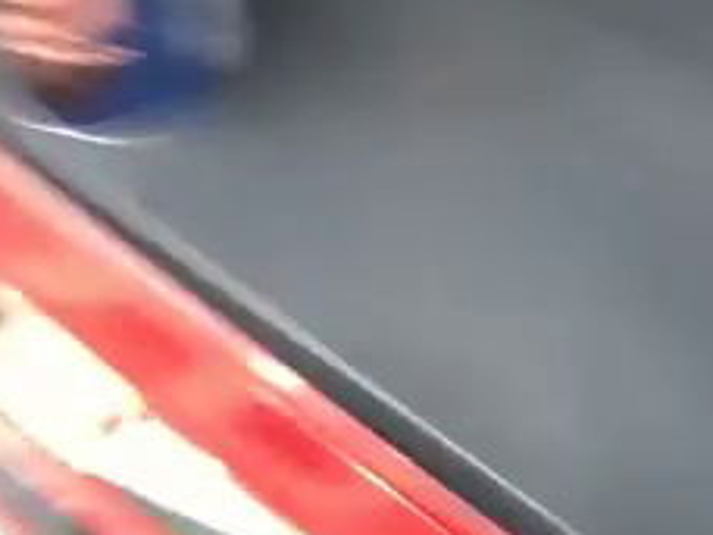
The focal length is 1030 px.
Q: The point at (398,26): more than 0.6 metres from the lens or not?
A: no
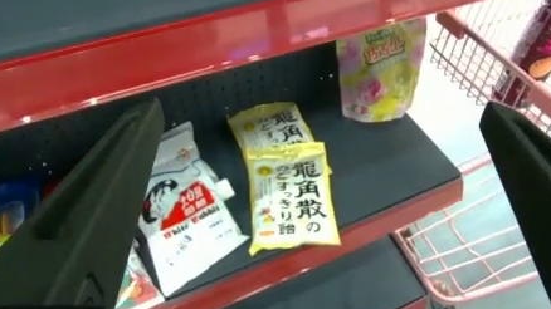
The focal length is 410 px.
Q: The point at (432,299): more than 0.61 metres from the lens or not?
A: yes
